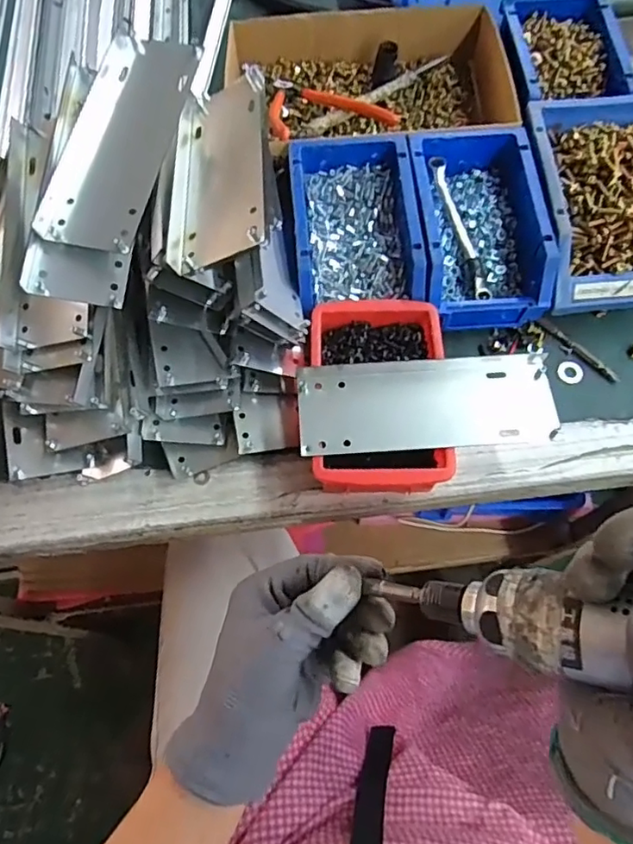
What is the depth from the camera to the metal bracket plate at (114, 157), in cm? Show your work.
Edge pixels: (155, 40), (75, 246)
Actual size across the line of sight ≈ 16.3 cm
Size in the image = sqrt((155 - 75)^2 + (246 - 40)^2) = 221 px
Focal length ≈ 560 px
Distance from the camera = focal length * actual size / size in the image = 560 * 16.3 / 221 = 41.3 cm
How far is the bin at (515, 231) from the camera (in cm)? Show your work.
Edge pixels: (475, 132), (499, 328)
Actual size across the line of sight ≈ 16.9 cm
Size in the image = sqrt((499 - 475)^2 + (328 - 132)^2) = 197 px
Distance from the camera = focal length * actual size / size in the image = 560 * 16.9 / 197 = 48.0 cm
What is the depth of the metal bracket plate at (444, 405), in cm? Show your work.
Edge pixels: (297, 411), (552, 395)
Actual size across the line of sight ≈ 18.2 cm
Size in the image = sqrt((552 - 297)^2 + (411 - 395)^2) = 256 px
Distance from the camera = focal length * actual size / size in the image = 560 * 18.2 / 256 = 39.8 cm
